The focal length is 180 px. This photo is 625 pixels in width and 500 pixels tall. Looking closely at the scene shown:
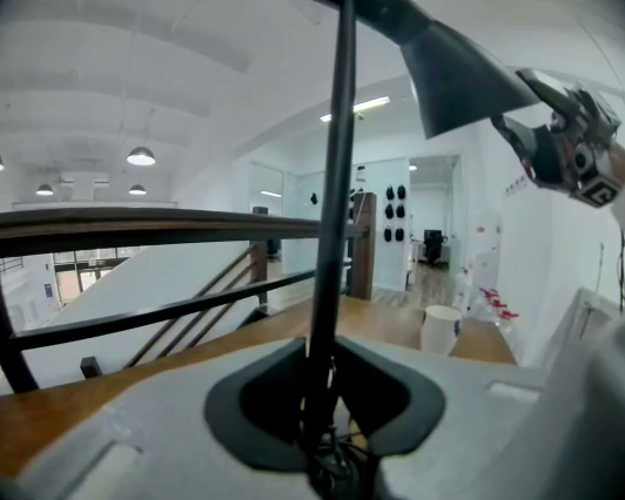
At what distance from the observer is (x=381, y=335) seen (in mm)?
404

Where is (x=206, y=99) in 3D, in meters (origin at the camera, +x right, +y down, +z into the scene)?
(-2.107, -2.996, 2.576)

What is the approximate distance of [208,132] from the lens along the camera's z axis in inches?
117.77

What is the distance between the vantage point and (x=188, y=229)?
355 millimetres

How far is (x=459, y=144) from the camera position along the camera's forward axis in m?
2.199

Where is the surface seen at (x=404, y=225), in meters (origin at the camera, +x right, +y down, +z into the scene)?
(1.677, -0.441, 3.006)

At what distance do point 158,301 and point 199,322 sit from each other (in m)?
0.482

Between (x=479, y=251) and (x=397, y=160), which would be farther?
(x=397, y=160)

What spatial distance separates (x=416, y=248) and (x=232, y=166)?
623.7 centimetres

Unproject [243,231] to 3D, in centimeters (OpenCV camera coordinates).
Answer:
(-19.1, -5.1, 47.5)

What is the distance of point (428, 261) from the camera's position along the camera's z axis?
562.1cm

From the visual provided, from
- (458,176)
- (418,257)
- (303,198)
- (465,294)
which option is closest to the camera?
(465,294)

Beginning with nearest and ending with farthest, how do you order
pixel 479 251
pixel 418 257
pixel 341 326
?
pixel 341 326 < pixel 479 251 < pixel 418 257

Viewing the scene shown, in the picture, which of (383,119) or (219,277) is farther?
(383,119)

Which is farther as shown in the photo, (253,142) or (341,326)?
(253,142)

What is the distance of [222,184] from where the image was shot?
3086 mm

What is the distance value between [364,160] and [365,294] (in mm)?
2904

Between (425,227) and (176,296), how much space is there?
7.070 m

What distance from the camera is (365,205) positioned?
131.4 centimetres

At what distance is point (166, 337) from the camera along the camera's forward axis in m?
1.351

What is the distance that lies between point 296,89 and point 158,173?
584.2 centimetres

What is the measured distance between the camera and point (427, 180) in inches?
208.46

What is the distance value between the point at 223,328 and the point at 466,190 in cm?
397.5
